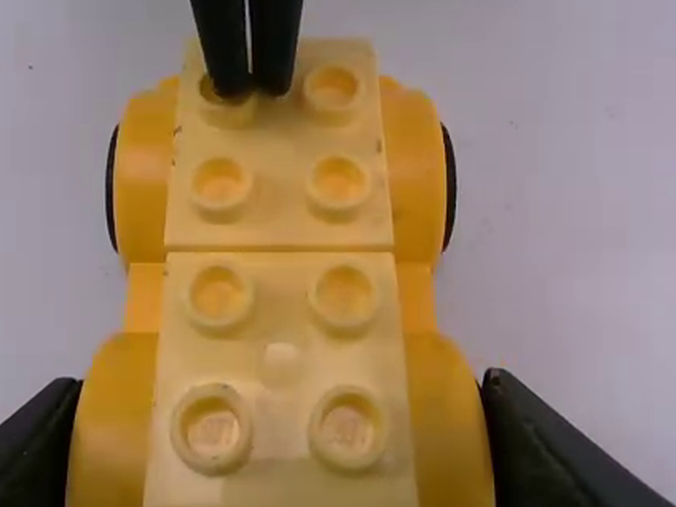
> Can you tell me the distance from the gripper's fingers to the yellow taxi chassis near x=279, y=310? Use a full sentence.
The gap between the jaw tips and the yellow taxi chassis near x=279, y=310 is about 2.3 cm.
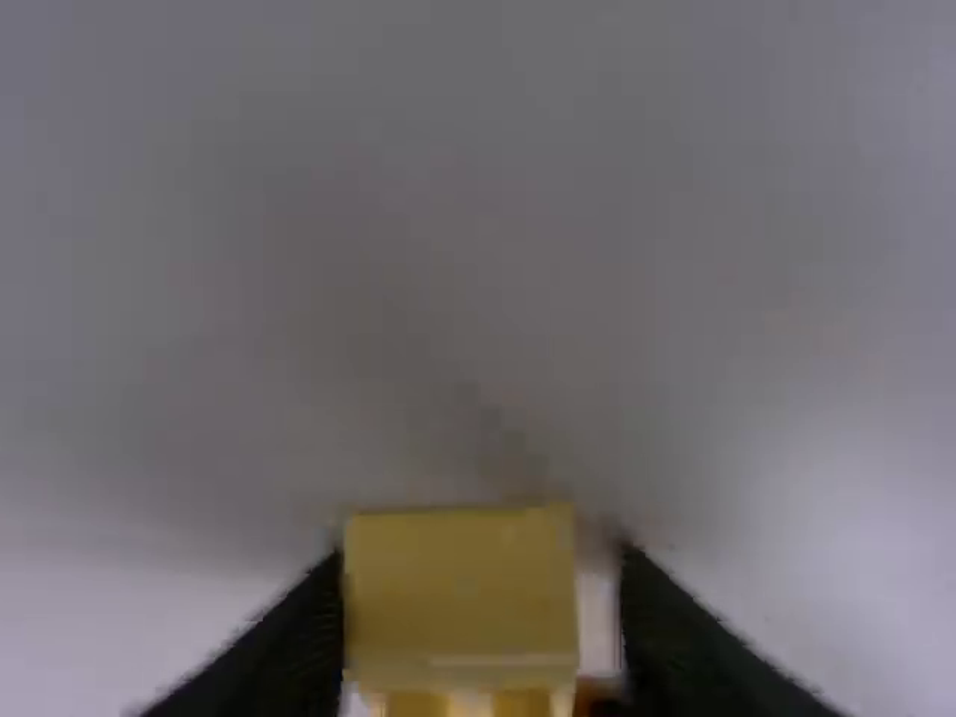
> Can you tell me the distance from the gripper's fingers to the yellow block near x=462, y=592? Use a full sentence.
The gap between the jaw tips and the yellow block near x=462, y=592 is about 1.4 cm.
